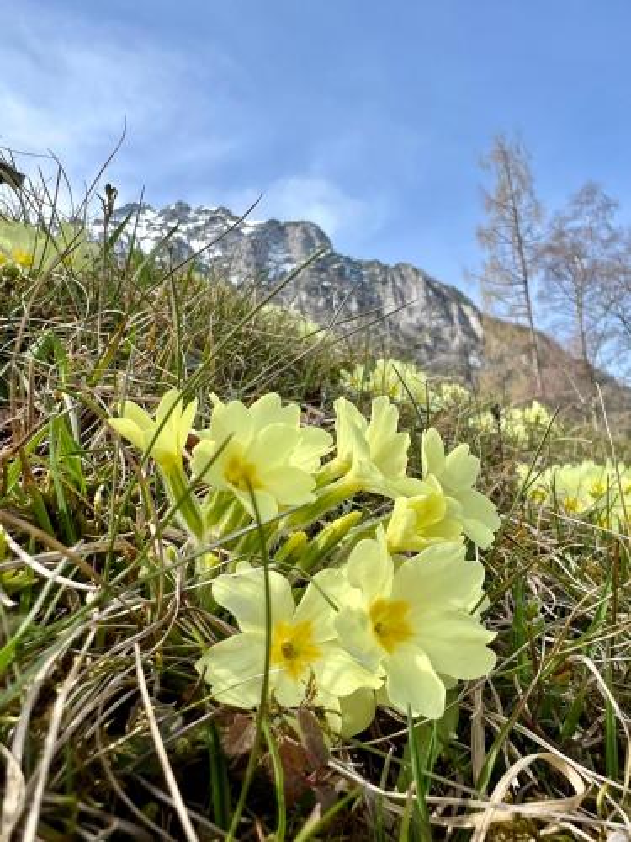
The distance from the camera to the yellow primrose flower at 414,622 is 21.1cm.
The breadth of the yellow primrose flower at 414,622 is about 3.2cm.
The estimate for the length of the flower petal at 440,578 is 1.6cm.
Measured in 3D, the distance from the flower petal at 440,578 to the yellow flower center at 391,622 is 1.1cm.
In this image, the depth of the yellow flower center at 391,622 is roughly 21.0cm.
